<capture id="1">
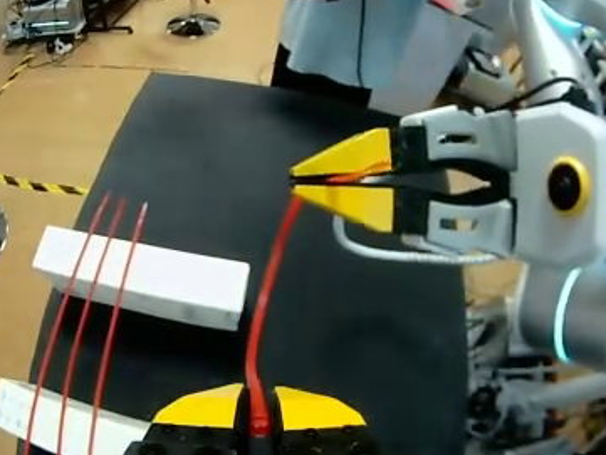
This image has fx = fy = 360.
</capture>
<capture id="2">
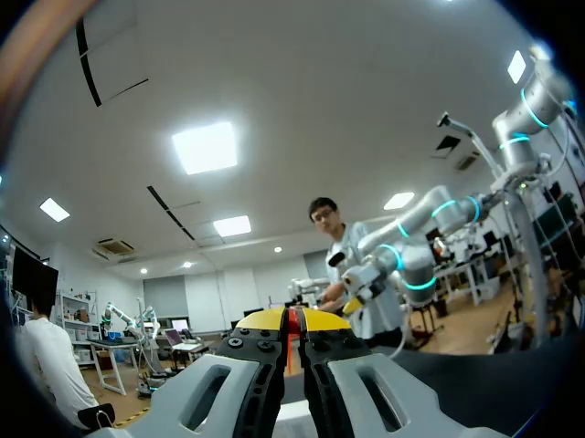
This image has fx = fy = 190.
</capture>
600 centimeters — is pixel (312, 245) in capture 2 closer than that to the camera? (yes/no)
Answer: Yes.
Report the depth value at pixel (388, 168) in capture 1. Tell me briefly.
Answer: 16.4 centimeters.
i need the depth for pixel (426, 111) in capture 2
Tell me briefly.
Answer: Pixel (426, 111) in capture 2 sits about 179.4 centimeters away.
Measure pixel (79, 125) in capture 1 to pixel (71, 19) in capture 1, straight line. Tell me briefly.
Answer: Around 99.1 centimeters, point to point.
